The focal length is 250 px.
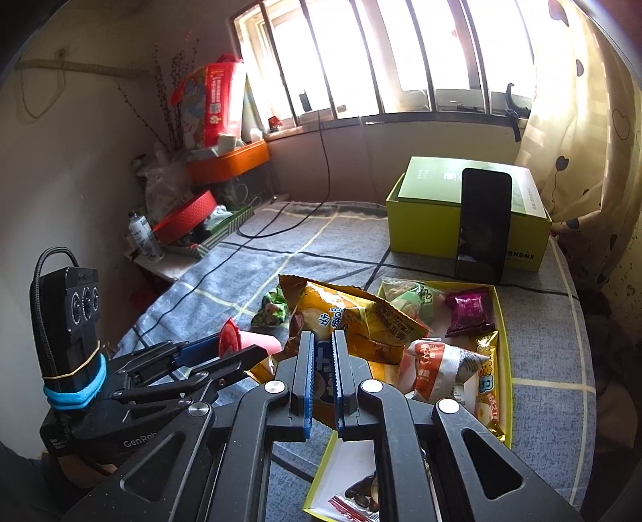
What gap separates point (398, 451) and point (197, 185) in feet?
3.02

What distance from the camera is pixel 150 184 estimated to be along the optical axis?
2.158 ft

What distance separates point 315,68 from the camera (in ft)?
1.73

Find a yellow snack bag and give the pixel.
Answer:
(353,321)

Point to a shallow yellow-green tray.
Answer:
(503,321)

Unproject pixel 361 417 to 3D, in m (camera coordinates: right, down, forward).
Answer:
(0.013, 0.046, 0.069)

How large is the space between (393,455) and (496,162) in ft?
2.06

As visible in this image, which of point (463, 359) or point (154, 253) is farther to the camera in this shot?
point (154, 253)

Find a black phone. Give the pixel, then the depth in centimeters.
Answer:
(483,225), 28.7 centimeters

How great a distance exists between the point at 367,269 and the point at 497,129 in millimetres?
465

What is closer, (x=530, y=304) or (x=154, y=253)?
(x=530, y=304)

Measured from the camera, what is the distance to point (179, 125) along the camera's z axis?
0.74 m

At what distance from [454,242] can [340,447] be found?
1.064ft

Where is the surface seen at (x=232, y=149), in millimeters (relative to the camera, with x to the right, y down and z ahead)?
(-261, -365, 631)

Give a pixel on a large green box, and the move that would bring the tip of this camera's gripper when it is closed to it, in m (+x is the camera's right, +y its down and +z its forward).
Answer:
[425, 224], offset (0.161, -0.112, 0.228)

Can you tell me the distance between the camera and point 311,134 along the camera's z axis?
0.66 m

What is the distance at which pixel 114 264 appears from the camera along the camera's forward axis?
2.907 ft

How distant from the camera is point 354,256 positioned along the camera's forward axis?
431 millimetres

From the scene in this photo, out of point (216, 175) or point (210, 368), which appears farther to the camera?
point (216, 175)

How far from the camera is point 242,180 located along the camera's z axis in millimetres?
737

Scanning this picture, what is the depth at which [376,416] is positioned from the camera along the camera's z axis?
6.9 centimetres
